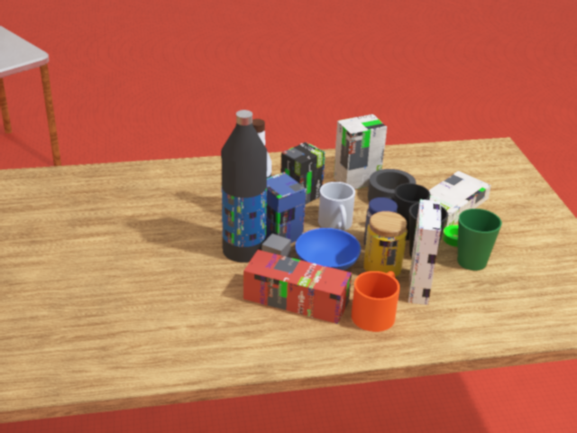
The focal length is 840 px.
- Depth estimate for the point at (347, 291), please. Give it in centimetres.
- 156 cm.
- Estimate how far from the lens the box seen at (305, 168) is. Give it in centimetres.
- 181 cm.
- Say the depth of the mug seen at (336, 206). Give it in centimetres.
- 175 cm.
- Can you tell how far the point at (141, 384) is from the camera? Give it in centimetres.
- 140 cm.
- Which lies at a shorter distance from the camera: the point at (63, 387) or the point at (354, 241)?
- The point at (63, 387).
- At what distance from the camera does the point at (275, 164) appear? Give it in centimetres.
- 201 cm.
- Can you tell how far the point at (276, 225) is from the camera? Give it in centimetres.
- 170 cm.
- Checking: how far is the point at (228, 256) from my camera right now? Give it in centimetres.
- 169 cm.
